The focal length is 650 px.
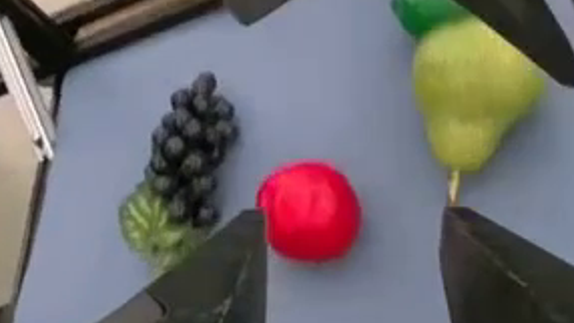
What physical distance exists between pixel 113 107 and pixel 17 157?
5.291 feet

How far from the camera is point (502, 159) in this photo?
41.2cm

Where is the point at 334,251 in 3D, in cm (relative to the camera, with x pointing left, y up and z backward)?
(-2.9, -5.6, -40.8)

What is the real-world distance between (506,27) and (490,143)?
0.664 ft

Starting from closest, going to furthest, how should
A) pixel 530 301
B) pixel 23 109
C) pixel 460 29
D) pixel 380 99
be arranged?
1. pixel 530 301
2. pixel 460 29
3. pixel 380 99
4. pixel 23 109

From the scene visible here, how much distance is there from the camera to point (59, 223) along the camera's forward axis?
56.4cm

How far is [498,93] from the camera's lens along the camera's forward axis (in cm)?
37.4

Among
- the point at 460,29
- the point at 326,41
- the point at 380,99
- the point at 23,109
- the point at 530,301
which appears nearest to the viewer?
the point at 530,301

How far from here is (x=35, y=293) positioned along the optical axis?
53.4 cm

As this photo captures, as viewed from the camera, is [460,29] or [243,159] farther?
[243,159]

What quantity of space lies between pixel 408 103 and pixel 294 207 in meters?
0.13

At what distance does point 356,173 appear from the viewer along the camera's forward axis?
1.493 ft

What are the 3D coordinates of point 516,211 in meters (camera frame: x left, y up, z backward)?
(-0.138, -0.030, -0.392)

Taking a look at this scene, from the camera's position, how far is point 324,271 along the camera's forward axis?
0.43 metres

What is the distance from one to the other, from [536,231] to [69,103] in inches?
17.98

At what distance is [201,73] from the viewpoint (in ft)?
1.89

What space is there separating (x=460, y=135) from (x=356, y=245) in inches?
3.90

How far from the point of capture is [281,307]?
43.0cm

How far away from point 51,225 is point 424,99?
0.35 m

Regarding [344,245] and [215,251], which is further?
[344,245]

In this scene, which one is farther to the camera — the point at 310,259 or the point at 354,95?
the point at 354,95

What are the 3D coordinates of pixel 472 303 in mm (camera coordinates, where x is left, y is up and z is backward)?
(-26, -20, -91)

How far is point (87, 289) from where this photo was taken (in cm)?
51.1
